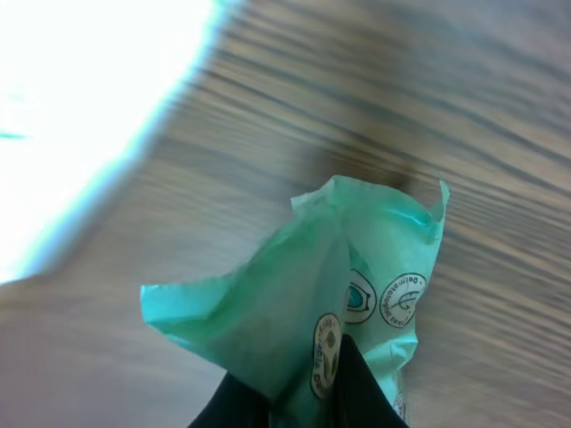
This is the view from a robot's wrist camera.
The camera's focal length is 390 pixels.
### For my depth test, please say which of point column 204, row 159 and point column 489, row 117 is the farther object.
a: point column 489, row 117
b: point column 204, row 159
b: point column 204, row 159

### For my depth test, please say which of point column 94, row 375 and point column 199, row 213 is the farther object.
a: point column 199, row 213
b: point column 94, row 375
b: point column 94, row 375

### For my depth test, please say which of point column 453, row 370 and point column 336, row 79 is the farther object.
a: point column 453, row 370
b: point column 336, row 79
a: point column 453, row 370

